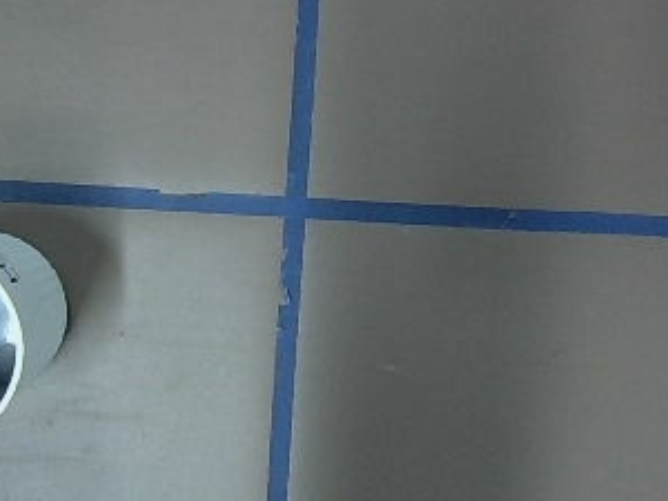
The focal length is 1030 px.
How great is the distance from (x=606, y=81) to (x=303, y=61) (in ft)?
0.46

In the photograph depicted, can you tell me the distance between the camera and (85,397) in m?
0.49

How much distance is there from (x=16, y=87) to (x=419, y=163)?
0.19 m

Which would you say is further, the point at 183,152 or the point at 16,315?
the point at 183,152

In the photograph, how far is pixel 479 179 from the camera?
48.8 cm

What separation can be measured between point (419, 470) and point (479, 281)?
9.6 cm

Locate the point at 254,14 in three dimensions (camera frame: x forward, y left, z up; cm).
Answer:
(47.6, 3.6, 10.8)

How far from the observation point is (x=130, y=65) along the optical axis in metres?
0.48

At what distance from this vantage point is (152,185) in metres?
0.48

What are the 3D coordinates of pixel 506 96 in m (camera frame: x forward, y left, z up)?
(0.485, -0.079, 0.071)

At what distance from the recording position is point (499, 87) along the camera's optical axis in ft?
1.59

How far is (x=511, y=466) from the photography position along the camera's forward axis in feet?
1.65

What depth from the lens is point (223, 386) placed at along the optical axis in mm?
491

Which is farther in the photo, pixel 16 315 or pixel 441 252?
pixel 441 252

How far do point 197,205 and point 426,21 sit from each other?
135mm

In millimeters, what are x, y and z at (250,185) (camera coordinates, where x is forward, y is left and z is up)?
(483, 39, 30)

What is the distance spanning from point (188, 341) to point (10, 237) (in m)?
0.10

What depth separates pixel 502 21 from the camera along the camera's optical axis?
1.580ft

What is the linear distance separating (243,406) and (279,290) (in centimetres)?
5.9

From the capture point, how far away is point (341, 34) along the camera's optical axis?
47.9 cm
